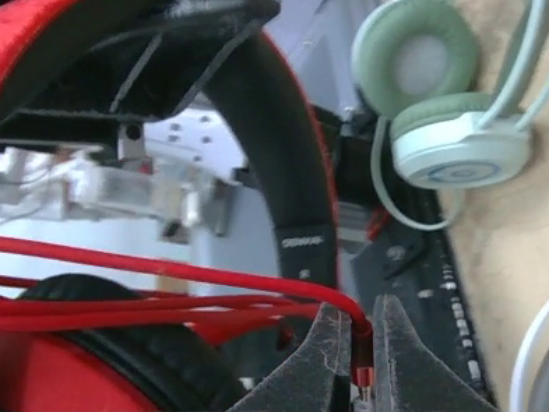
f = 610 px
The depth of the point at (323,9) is 79.1 cm.
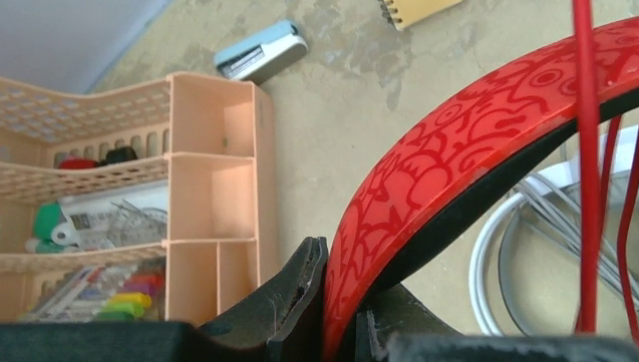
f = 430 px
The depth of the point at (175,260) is 38.9 cm.
